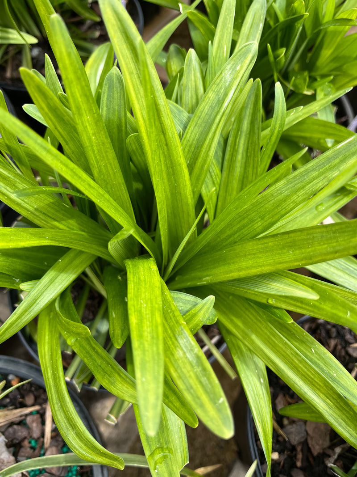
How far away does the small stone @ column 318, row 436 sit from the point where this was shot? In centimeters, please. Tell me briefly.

About 39.3 cm.

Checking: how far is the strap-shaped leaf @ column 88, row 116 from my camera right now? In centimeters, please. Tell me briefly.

Close to 24.3 cm.

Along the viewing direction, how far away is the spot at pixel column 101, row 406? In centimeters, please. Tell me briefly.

About 45.2 cm from the camera.

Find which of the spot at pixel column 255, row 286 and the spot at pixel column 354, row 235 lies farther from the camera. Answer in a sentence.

The more distant is the spot at pixel column 255, row 286.

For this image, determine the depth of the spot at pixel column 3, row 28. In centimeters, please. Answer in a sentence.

It's roughly 47.6 cm from the lens.

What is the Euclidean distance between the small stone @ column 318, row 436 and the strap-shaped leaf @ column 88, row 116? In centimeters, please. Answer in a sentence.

The distance is about 33.7 cm.

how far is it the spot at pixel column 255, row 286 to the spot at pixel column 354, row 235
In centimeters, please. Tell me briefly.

Straight line: 7.6 cm.

